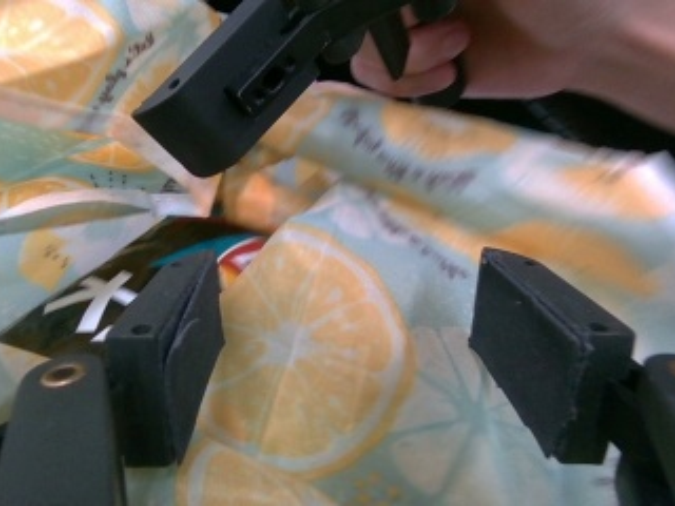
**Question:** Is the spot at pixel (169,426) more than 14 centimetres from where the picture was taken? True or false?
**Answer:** false

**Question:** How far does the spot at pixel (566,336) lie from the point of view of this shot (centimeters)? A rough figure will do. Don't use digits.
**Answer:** seven centimetres

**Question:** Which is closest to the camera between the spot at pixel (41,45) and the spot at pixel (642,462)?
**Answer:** the spot at pixel (642,462)

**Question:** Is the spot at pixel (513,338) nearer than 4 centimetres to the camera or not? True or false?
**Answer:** false

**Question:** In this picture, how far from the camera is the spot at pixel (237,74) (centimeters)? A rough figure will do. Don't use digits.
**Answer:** ten centimetres

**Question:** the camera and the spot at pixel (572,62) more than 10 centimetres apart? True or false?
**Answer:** true

